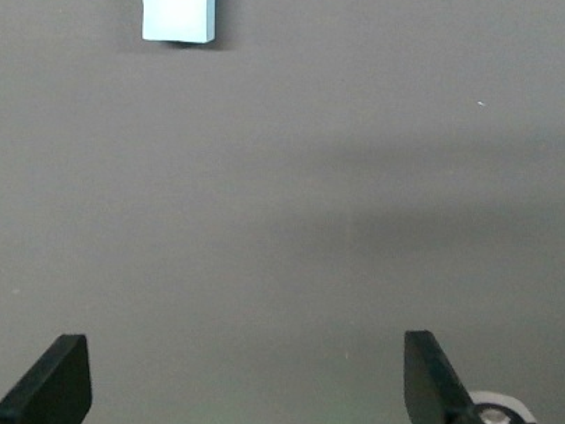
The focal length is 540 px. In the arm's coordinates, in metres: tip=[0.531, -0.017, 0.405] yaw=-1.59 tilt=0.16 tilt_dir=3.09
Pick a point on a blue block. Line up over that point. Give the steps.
Blue block: at (177, 7)
Going straight down, the gripper lands at: (275, 127)
Error right in the image ≈ -0.083 m
Error up in the image ≈ 0.120 m
Image right, in the arm's axes = (cos(yaw), sin(yaw)) = (cos(-1.59), sin(-1.59)) = (-0.019, -1.000)
Image up, in the arm's axes = (-sin(yaw), cos(yaw)) = (1.000, -0.019)
Move = error right · image right + error up · image up = -0.083 · (-0.019, -1.000) + 0.120 · (1.000, -0.019) = (0.122, 0.081) m
Target = tip + move = (0.531, -0.017) + (0.122, 0.081) = (0.653, 0.064) m
Length of the move = √(0.122² + 0.081²) = 0.146 m
Lined up before moving (within 0.02 m)? 0.146 ≥ 0.02, so no
